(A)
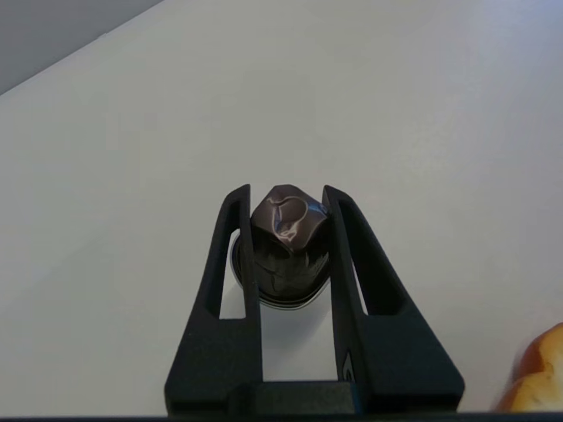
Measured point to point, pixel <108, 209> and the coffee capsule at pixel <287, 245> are 0.116 metres apart.
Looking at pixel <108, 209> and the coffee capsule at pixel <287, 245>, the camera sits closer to the coffee capsule at pixel <287, 245>.
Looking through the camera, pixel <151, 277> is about 0.159 metres away.
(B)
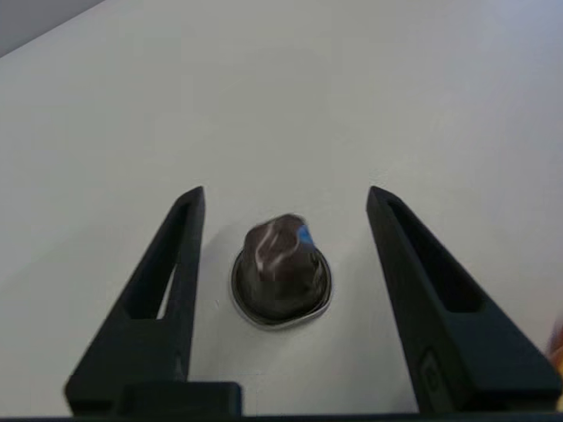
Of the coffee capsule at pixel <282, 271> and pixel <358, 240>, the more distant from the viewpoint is pixel <358, 240>.
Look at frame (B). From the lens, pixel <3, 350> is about 0.127 metres away.
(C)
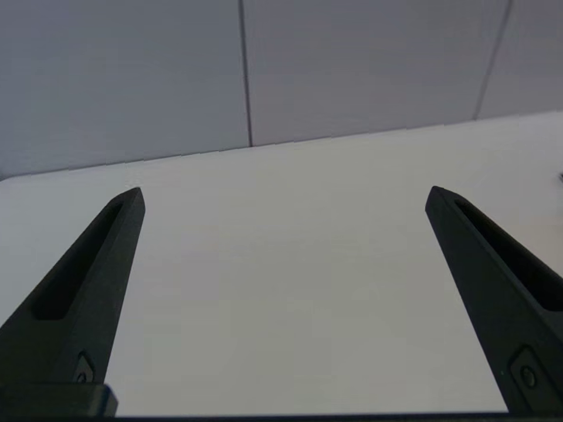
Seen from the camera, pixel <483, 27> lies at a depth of 0.597 metres.
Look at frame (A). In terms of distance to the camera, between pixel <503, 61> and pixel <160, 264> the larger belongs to pixel <503, 61>.
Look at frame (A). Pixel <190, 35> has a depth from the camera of 0.280 metres.
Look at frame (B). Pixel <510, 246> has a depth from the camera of 0.151 metres.
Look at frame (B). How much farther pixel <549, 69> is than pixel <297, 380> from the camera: 0.093 metres.
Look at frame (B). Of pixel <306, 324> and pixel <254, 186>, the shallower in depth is pixel <306, 324>.
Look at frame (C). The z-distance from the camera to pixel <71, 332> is 0.066 metres.
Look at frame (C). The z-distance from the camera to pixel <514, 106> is 0.692 metres.
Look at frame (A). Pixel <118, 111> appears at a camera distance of 0.228 metres.
